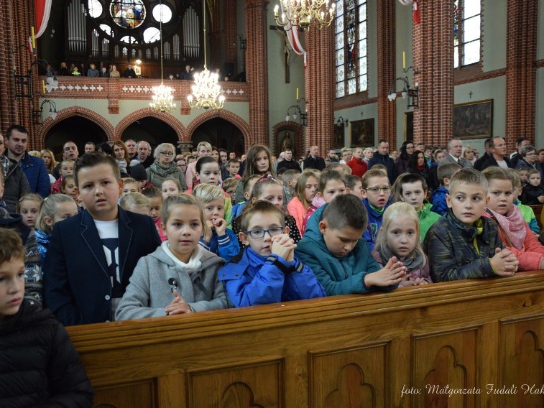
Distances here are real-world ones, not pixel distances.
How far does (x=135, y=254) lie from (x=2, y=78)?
810 centimetres

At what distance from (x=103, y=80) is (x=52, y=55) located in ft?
17.8

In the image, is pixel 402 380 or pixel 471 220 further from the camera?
pixel 471 220

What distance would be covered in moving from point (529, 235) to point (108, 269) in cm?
280

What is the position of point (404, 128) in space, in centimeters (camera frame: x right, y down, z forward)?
(499, -285, 1898)

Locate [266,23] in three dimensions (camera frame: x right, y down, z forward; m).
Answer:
(-0.25, -7.91, 22.01)

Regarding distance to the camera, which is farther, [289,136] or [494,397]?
[289,136]

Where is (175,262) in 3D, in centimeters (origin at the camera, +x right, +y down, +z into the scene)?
(-46, 28, 238)

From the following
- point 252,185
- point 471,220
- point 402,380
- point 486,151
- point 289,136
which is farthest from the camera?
point 289,136

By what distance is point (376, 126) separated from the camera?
67.4ft

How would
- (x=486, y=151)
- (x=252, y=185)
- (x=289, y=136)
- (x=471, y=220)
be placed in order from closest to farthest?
(x=471, y=220) < (x=252, y=185) < (x=486, y=151) < (x=289, y=136)

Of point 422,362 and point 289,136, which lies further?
point 289,136

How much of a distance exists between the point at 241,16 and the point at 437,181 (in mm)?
19649

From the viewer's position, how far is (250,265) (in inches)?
94.9

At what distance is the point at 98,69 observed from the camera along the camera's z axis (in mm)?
24060

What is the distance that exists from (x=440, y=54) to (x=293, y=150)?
12.0 meters

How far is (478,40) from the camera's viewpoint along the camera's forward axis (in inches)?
643

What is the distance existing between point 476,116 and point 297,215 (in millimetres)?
13689

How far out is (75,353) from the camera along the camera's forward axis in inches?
67.8

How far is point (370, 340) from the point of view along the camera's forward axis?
2.17 meters

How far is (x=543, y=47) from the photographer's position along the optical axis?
46.6 ft

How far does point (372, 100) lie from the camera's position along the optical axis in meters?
20.6

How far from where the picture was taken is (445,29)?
457 inches
